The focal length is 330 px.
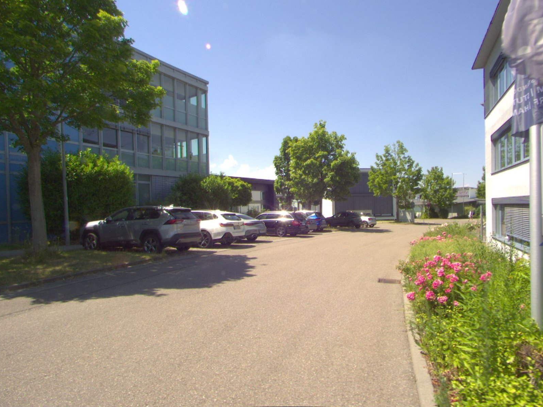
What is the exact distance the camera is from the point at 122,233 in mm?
11831

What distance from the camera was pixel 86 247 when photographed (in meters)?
12.4

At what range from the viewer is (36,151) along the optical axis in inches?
372

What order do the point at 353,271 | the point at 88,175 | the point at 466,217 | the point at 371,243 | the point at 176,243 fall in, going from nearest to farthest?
the point at 353,271 → the point at 176,243 → the point at 88,175 → the point at 371,243 → the point at 466,217

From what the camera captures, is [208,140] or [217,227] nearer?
[217,227]

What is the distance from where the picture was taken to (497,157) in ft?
55.7

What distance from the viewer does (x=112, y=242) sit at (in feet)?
39.4

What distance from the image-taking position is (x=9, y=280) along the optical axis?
22.4ft

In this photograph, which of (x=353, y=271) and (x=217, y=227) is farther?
(x=217, y=227)

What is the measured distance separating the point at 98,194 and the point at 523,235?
1796 cm

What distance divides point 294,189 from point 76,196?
659 inches

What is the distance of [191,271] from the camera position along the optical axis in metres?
8.81

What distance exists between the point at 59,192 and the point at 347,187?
19.8m

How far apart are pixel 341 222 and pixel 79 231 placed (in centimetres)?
2129

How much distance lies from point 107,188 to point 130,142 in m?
10.4

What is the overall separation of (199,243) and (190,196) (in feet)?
35.7

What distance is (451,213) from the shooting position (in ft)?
218

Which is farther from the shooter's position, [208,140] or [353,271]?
[208,140]

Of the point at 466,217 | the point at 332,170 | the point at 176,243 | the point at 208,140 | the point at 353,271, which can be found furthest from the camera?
the point at 466,217

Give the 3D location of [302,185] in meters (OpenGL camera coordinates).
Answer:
(2.58, 1.48, -27.68)

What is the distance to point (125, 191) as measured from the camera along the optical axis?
16.5 meters

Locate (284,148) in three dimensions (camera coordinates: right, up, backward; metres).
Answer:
(1.26, 5.04, -31.83)

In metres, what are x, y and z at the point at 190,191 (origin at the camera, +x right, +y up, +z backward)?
(-5.33, 0.79, -22.31)
